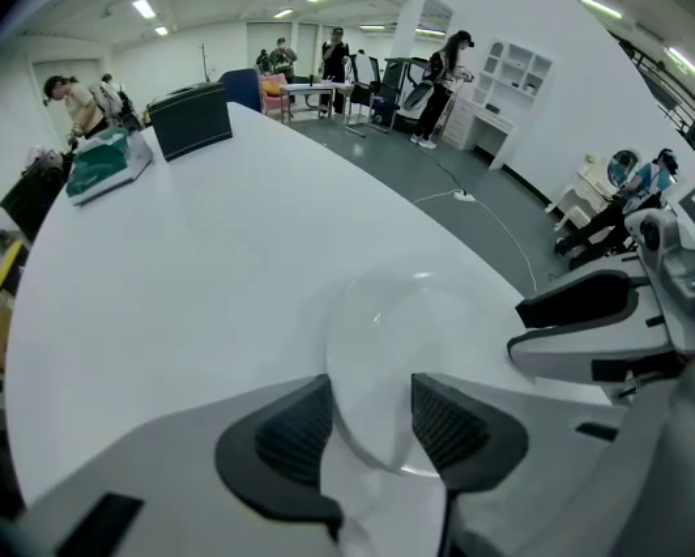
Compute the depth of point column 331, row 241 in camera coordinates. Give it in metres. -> around 0.169 m
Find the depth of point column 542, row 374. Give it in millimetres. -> around 78 mm
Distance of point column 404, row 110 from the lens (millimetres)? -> around 2160 mm
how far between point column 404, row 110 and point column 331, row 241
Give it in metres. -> around 3.128 m
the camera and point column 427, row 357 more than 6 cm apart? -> yep
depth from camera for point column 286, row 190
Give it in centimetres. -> around 20.5 cm
